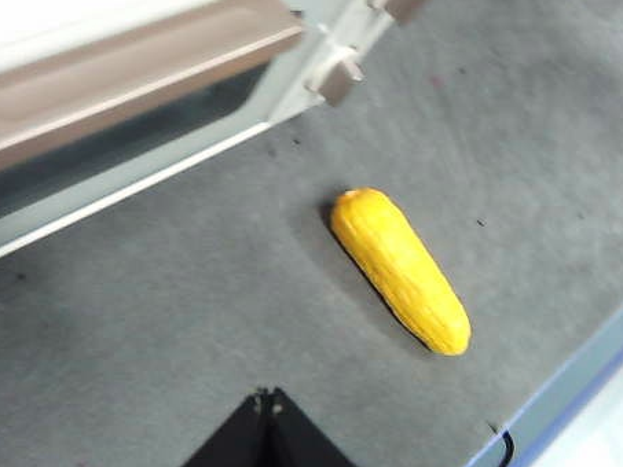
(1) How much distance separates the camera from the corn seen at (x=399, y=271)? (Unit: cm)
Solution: The corn seen at (x=399, y=271) sits about 41.6cm away.
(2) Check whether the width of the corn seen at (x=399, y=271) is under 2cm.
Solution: No.
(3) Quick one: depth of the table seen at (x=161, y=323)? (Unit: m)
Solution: Its depth is about 0.376m.
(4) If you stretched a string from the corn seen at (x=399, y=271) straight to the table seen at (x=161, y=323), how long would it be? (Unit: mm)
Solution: About 160mm apart.
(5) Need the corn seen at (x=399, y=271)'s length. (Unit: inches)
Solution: around 5.4in
